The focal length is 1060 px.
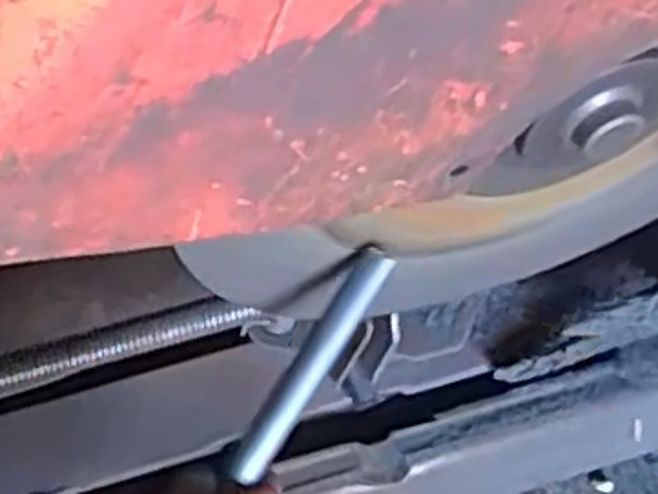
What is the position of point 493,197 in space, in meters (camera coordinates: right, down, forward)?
(0.049, -0.015, 0.353)

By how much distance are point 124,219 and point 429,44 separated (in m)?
0.074

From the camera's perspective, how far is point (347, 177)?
256 mm

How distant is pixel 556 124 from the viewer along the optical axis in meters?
0.313

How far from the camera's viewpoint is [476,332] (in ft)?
1.748

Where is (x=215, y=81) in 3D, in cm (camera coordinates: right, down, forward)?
(-2.3, -3.3, 21.3)

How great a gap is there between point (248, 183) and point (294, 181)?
0.011 metres

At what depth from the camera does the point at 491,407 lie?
0.512 meters

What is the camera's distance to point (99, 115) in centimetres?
21.0

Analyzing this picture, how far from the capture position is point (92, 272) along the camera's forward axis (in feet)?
1.677

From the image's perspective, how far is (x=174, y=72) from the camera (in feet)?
0.678

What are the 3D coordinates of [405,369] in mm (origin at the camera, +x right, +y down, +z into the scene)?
(34, 58, 519)

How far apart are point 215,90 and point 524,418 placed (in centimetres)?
33.8

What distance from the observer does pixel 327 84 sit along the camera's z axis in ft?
0.741

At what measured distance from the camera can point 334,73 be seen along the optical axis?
224 mm
